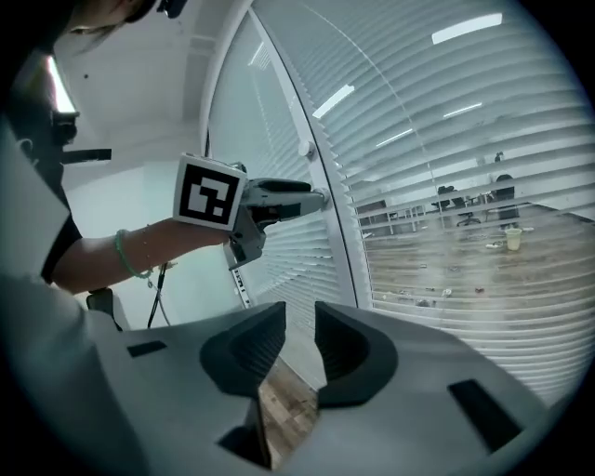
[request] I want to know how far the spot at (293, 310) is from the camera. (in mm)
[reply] 556 millimeters
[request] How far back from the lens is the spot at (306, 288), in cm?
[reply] 43.4 centimeters
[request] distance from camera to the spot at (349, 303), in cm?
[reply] 27.5 centimeters
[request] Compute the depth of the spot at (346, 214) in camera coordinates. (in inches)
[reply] 9.8 inches
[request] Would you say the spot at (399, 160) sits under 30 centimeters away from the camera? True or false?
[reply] true
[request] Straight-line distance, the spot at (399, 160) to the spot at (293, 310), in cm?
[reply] 60.5 centimeters
